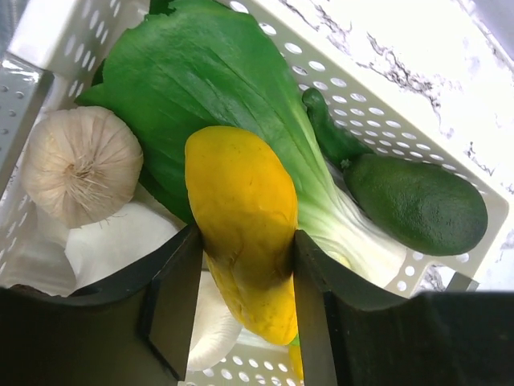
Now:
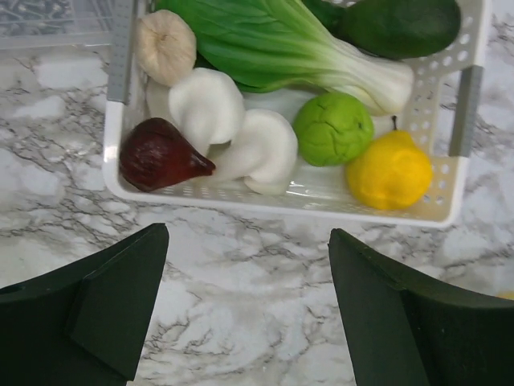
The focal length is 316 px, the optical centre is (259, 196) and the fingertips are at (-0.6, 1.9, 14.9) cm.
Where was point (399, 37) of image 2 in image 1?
[412, 231]
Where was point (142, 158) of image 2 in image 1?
out of view
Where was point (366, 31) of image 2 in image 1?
[378, 205]
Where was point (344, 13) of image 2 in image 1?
[360, 153]
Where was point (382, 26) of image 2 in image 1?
[399, 211]
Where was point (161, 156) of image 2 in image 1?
out of view
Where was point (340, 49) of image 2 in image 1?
[339, 215]
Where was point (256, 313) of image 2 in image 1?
out of view
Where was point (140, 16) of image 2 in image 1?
[51, 107]
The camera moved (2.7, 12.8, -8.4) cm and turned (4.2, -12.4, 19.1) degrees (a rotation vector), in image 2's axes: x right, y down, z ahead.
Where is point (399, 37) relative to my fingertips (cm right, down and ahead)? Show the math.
Same point in image 1: (412, 231)
Lens distortion: small
Corrected for the turn = (412, 231) rotated by (-4.2, 12.4, -19.1) degrees = (516, 188)
Disparity in y = 188 - 37 = 151 px
Pixels from centre = 188 - 196 = -8 px
Depth = (focal length * move down - pixels from centre * move ahead) / disparity = (316 * 12.8 - (-8) * (-8.4)) / 151 = (4044.8 - 67.2) / 151 = 3977.6 / 151 = 26.3 cm
Right of the camera ~ 11.9 cm
Down from the camera ~ -13.5 cm
Offset = (right, down, depth) - fingertips = (11.9, -13.5, 26.3) - (-0.6, 1.9, 14.9) = (12.5, -15.4, 11.4) cm
Is that point where the fingertips would close? no
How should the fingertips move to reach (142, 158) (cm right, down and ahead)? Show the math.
Same point in image 1: out of view, so can't triangulate
Depth ~ 20.4 cm
Right of the camera = (x - centre x) * depth / focal length = (142 - 259) * 20.4 / 316 = -7.6 cm
Down from the camera = (y - centre y) * depth / focal length = (158 - 196) * 20.4 / 316 = -2.5 cm
Offset = (right, down, depth) - fingertips = (-7.6, -2.5, 20.4) - (-0.6, 1.9, 14.9) = (-7.0, -4.4, 5.5) cm
Is that point where the fingertips would close? no
